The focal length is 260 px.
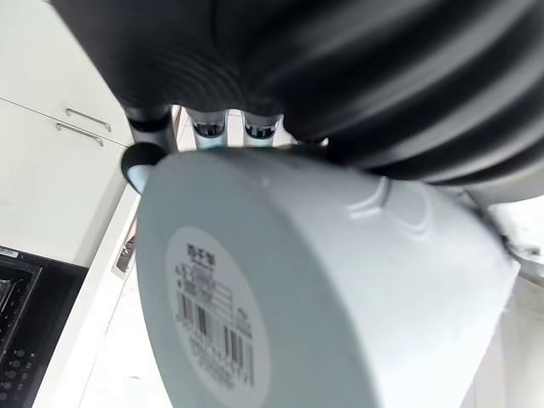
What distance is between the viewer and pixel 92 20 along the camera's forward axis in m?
0.053

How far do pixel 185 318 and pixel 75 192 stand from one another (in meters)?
0.928

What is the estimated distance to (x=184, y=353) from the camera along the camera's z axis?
87 mm

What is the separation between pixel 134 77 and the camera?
6.7 centimetres

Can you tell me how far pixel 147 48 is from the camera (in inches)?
2.26

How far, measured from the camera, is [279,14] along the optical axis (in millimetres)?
44

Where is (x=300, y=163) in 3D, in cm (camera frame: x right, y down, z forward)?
(0.7, -1.0, 6.1)

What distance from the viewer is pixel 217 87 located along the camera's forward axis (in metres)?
0.065

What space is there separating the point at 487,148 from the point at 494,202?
0.024m

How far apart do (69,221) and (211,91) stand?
0.932 metres

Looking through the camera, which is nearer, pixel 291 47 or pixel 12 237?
pixel 291 47

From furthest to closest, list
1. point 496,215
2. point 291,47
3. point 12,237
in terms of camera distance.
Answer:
point 12,237, point 496,215, point 291,47

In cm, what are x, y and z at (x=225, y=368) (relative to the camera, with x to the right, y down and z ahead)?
(-1.3, 4.8, 7.4)

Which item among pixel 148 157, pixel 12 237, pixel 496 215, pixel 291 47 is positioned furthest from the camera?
pixel 12 237

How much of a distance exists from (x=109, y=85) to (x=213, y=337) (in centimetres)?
7.7

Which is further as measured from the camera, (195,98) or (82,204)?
(82,204)

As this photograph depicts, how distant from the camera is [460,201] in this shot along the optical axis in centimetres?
7.0

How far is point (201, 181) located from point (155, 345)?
7.6 cm

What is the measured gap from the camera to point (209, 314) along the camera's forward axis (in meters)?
0.073

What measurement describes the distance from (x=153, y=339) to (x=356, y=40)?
11.6 cm

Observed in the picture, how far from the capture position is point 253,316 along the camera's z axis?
6.0 centimetres

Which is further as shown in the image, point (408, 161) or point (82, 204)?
point (82, 204)

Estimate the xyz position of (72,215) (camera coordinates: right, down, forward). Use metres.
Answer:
(-0.599, 0.034, 0.794)
